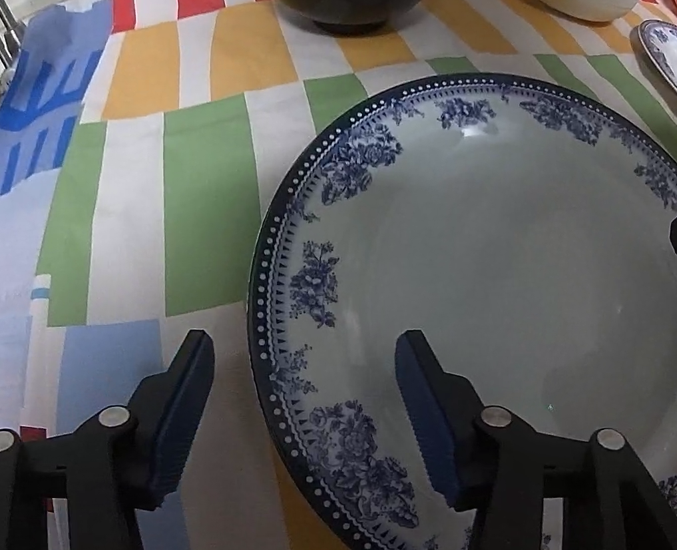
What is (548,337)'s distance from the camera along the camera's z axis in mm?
119

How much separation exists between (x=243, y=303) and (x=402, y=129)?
0.088 meters

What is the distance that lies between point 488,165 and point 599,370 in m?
0.088

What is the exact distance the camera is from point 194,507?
101 millimetres

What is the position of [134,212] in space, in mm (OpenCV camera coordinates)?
(-79, -23, 144)

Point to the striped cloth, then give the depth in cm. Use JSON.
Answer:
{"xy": [203, 182], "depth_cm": 15.2}

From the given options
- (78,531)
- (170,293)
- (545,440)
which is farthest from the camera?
(170,293)

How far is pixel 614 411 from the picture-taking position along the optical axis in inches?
4.20

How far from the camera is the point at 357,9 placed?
0.540 ft

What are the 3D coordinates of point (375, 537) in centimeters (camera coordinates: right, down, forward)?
(1.1, 6.7, 8.9)

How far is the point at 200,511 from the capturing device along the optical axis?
3.95 inches

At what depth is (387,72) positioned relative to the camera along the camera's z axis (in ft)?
0.594

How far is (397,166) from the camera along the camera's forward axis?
0.473 ft

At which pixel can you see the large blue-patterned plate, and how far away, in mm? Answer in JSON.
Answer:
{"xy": [502, 308], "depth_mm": 124}

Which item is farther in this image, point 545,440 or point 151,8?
point 151,8

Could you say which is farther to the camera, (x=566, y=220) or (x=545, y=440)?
(x=566, y=220)

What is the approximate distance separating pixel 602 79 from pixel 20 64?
1.194 ft

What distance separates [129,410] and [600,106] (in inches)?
8.55

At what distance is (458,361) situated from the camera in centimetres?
11.6
